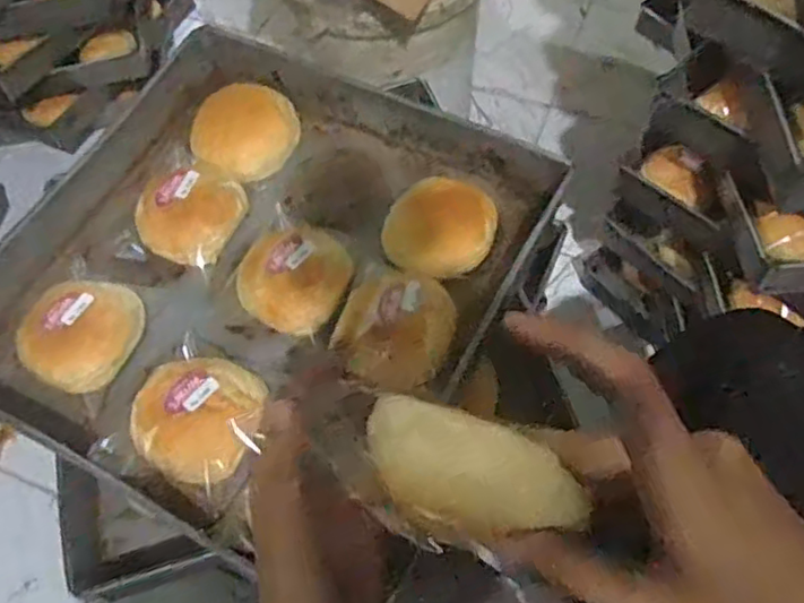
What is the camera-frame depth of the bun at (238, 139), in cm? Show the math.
Edge pixels: (189, 133), (301, 133)
True size parallel to the image plane ≈ 11.0 cm
Apparent size = 301 − 189 = 112 px
Focal length ≈ 720 px
Depth = focal length × true size / apparent size = 720 × 11.0 / 112 = 70.7 cm
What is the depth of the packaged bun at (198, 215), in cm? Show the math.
Edge pixels: (215, 169), (159, 257)
True size parallel to the image plane ≈ 9.7 cm
Apparent size = √((215 − 159)² + (257 − 169)²) = 104 px
Depth = focal length × true size / apparent size = 720 × 9.7 / 104 = 67.2 cm
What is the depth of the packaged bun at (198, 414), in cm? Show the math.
Edge pixels: (129, 420), (261, 420)
True size parallel to the image plane ≈ 10.4 cm
Apparent size = 261 − 129 = 132 px
Depth = focal length × true size / apparent size = 720 × 10.4 / 132 = 56.7 cm
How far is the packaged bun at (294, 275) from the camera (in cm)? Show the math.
Edge pixels: (234, 280), (351, 280)
True size parallel to the image plane ≈ 10.0 cm
Apparent size = 351 − 234 = 117 px
Depth = focal length × true size / apparent size = 720 × 10.0 / 117 = 61.5 cm
